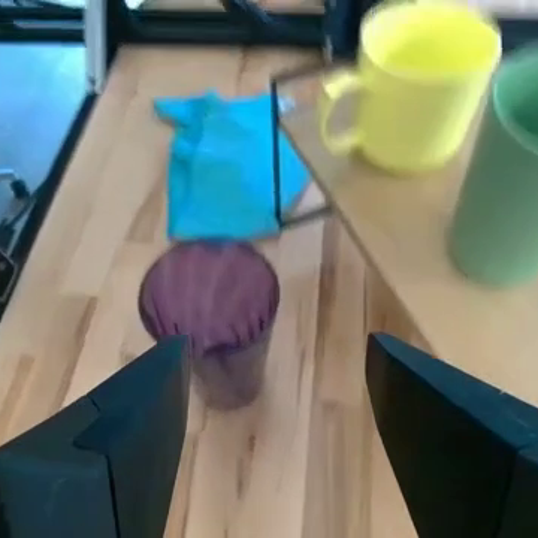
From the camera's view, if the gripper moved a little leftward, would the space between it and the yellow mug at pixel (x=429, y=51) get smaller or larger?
larger
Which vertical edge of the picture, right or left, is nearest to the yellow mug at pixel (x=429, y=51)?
right
